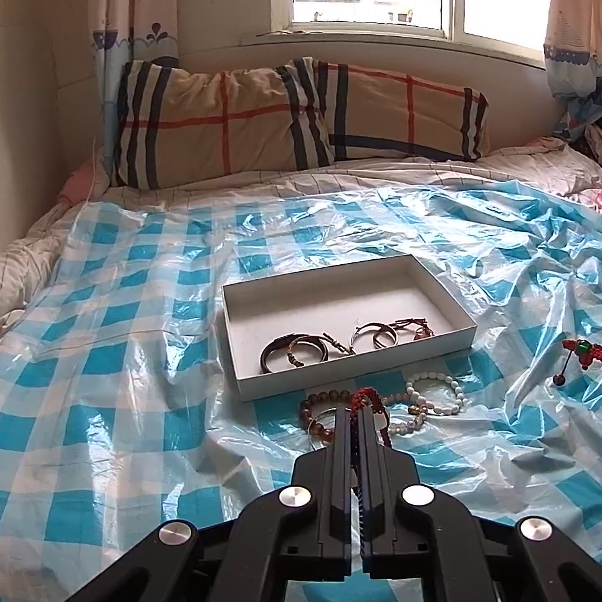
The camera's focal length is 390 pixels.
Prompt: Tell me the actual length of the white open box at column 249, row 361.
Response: around 0.306 m

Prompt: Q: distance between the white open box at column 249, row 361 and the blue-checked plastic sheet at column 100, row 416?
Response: around 0.189 m

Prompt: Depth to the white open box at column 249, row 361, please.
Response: around 0.447 m

